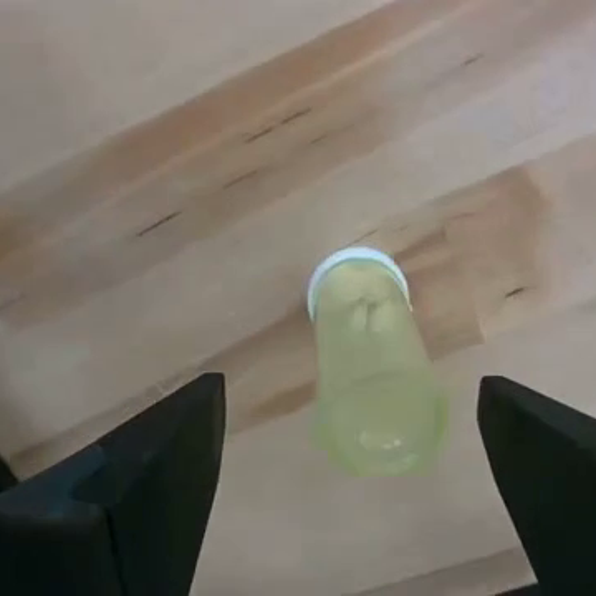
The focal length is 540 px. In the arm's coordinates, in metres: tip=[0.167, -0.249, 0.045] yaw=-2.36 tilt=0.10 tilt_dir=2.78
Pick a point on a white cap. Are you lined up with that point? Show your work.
White cap: at (358, 254)
Going straight down, the gripper lands at: (355, 396)
Error right in the image ~ 0.005 m
Error up in the image ~ 0.015 m
Image right, in the arm's axes = (cos(yaw), sin(yaw)) = (cos(-2.36), sin(-2.36)) = (-0.710, -0.704)
Image up, in the arm's axes = (-sin(yaw), cos(yaw)) = (0.704, -0.710)
Move = error right * image right + error up * image up = 0.005 * (-0.710, -0.704) + 0.015 * (0.704, -0.710) = (0.007, -0.014) m
Goal = tip + move = (0.167, -0.249) + (0.007, -0.014) = (0.174, -0.263) m
Length of the move = sqrt(0.007**2 + (-0.014)**2) = 0.016 m
Lined up (within 0.02 m)? 0.016 < 0.02, so yes
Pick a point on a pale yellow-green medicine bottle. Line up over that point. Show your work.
Pale yellow-green medicine bottle: at (379, 394)
Going straight down, the gripper lands at: (355, 396)
Error right in the image ~ 0.003 m
Error up in the image ~ 0.008 m
Image right, in the arm's axes = (cos(yaw), sin(yaw)) = (cos(-2.36), sin(-2.36)) = (-0.710, -0.704)
Image up, in the arm's axes = (-sin(yaw), cos(yaw)) = (0.704, -0.710)
Move = error right * image right + error up * image up = 0.003 * (-0.710, -0.704) + 0.008 * (0.704, -0.710) = (0.004, -0.008) m
Goal = tip + move = (0.167, -0.249) + (0.004, -0.008) = (0.171, -0.257) m
Length of the move = sqrt(0.004**2 + (-0.008)**2) = 0.009 m
Lined up already (within 0.02 m)? 0.009 < 0.02, so yes
